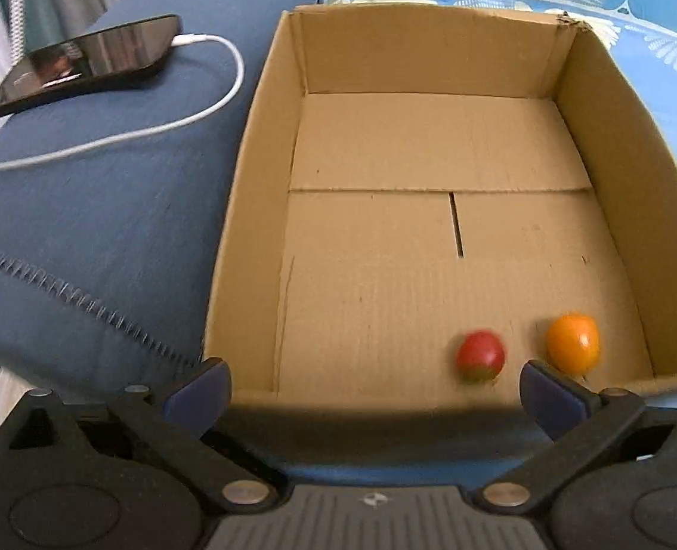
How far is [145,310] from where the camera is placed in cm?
23.3

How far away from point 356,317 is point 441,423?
0.437 feet

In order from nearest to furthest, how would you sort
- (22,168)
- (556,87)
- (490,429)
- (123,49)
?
(490,429) < (22,168) < (123,49) < (556,87)

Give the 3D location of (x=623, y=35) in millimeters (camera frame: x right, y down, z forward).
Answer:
(431, -368, 504)

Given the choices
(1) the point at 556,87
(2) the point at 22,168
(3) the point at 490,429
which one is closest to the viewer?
(3) the point at 490,429

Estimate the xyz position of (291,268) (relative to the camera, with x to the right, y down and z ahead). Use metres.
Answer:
(-0.035, -0.005, 0.329)

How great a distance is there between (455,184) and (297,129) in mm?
155

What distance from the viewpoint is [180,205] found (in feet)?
0.869

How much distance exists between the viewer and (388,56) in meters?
0.386

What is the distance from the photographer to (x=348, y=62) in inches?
15.48

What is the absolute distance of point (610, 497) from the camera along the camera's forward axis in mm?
52

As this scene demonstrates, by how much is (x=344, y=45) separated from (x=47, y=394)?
38.5 centimetres

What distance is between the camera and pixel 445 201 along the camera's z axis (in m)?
0.354

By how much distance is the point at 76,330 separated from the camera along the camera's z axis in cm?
19.6

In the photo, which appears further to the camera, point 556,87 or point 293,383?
point 556,87

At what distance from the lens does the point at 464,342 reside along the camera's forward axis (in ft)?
0.905

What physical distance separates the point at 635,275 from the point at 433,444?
0.210 metres

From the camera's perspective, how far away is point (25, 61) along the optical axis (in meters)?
0.274

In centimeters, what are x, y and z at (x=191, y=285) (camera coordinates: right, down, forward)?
(-9.4, 0.7, 27.2)

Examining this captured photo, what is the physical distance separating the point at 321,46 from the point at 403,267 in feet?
0.737

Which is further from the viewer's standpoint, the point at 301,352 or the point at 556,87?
the point at 556,87

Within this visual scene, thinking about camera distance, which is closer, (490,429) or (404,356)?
(490,429)

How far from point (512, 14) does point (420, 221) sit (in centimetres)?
21.7
